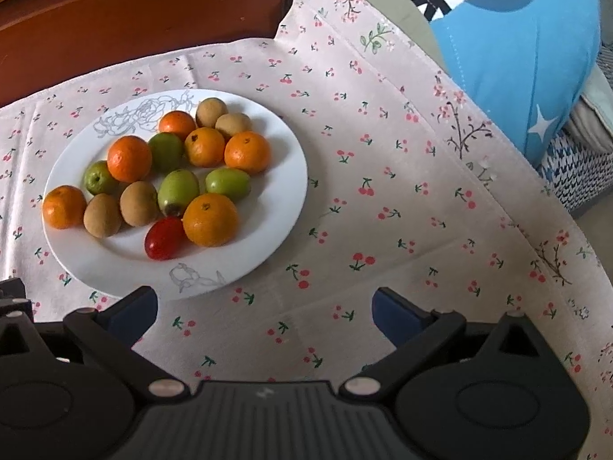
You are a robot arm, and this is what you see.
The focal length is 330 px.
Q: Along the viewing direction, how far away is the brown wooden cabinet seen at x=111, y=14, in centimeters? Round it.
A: ~29 cm
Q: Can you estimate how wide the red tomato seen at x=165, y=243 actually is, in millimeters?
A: ~27 mm
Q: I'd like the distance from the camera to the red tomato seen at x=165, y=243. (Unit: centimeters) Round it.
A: ~20 cm
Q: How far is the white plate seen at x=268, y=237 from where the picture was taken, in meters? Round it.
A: ~0.21 m
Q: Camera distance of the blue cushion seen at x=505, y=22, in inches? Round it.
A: ~5 in
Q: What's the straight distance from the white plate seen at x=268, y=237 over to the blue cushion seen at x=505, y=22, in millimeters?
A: ~201 mm
